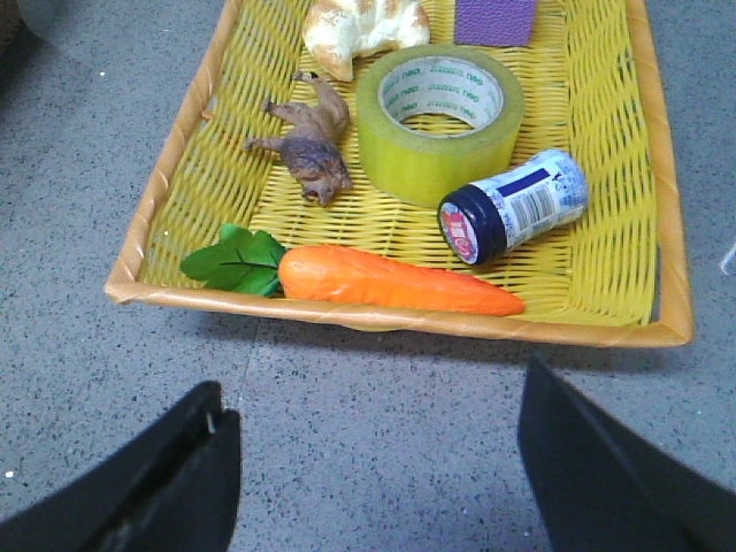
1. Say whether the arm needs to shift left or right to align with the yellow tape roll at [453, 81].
right
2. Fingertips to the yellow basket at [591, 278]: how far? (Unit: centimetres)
About 24.8 cm straight-line.
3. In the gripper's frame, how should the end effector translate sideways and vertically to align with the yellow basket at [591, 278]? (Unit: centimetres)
In the tool frame, pointing the fingers straight at the yellow basket at [591, 278] calls for a shift of 12.6 cm to the right and 5.3 cm down.
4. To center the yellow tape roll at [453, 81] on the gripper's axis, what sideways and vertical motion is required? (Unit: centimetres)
You'd move 5.8 cm to the right and 5.0 cm up.
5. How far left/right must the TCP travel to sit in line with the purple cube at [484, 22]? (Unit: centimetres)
8.9 cm to the right.
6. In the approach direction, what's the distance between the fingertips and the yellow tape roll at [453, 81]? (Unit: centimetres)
32.9 cm from the fingertips.
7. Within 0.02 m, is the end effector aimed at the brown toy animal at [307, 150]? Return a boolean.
false
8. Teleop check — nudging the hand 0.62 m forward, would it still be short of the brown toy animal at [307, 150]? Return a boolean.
false
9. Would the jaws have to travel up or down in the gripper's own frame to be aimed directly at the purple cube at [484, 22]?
In the tool frame, pointing straight at the purple cube at [484, 22] requires the gripper to move up.
